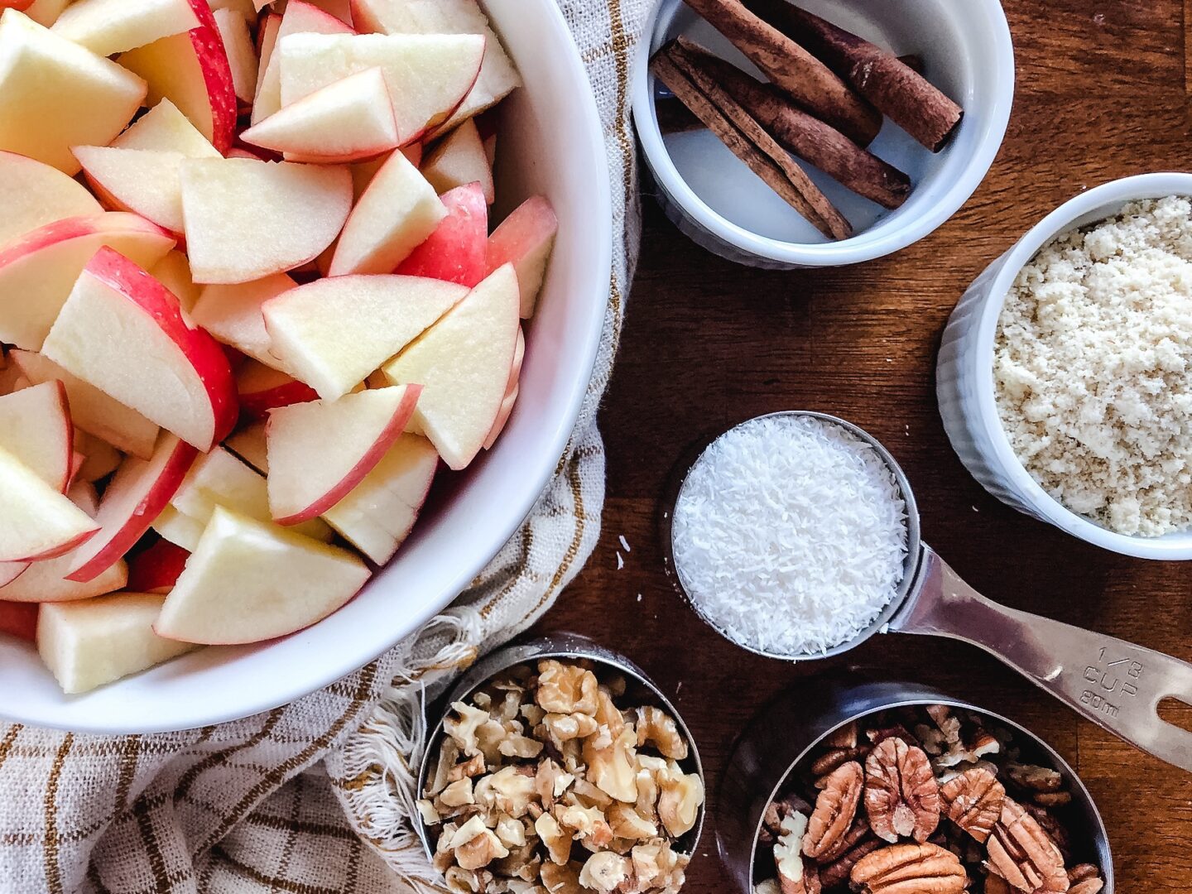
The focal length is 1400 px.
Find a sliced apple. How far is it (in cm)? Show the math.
Pixel: (257, 584)
Edges: (165, 601), (363, 565)
Apparent size = √((363 - 165)² + (601 - 565)²) = 201 px
Physical size ≈ 4.0 cm
Distance = focal length · physical size / apparent size = 1400 · 4.0 / 201 = 27.9 cm
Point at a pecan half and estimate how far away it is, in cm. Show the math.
Pixel: (901, 791)
Edges: (891, 739), (910, 837)
Apparent size = √((910 - 891)² + (837 - 739)²) = 100 px
Physical size ≈ 2.6 cm
Distance = focal length · physical size / apparent size = 1400 · 2.6 / 100 = 36.4 cm
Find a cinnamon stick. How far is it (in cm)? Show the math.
Pixel: (802, 130)
Edges: (676, 42), (905, 199)
Apparent size = √((905 - 676)² + (199 - 42)²) = 278 px
Physical size ≈ 7.0 cm
Distance = focal length · physical size / apparent size = 1400 · 7.0 / 278 = 35.3 cm
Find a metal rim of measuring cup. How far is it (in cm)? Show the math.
Pixel: (571, 652)
Edges: (449, 695), (690, 731)
Apparent size = √((690 - 449)² + (731 - 695)²) = 244 px
Physical size ≈ 6.3 cm
Distance = focal length · physical size / apparent size = 1400 · 6.3 / 244 = 36.1 cm
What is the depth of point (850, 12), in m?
0.368
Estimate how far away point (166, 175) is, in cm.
27.7
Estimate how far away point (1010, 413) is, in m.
0.354
